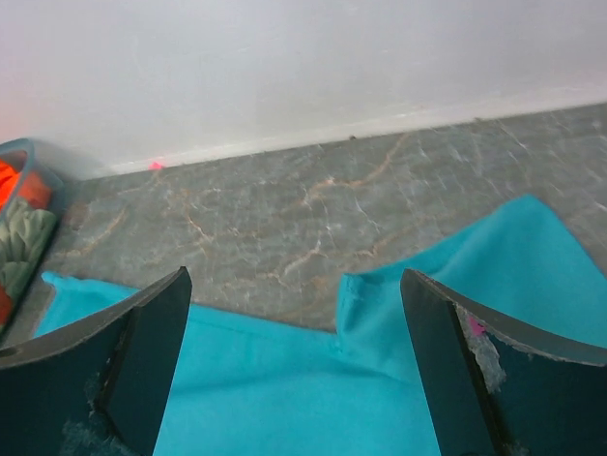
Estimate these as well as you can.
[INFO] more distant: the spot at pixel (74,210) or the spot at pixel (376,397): the spot at pixel (74,210)
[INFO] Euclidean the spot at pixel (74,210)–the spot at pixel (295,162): 34.9 cm
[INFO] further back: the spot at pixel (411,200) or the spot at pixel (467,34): the spot at pixel (411,200)
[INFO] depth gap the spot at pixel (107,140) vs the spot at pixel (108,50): 14.0 cm
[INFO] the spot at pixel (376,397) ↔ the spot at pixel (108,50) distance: 35.3 cm
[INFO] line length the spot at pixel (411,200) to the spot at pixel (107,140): 38.6 cm
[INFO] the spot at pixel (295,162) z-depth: 36.1 cm
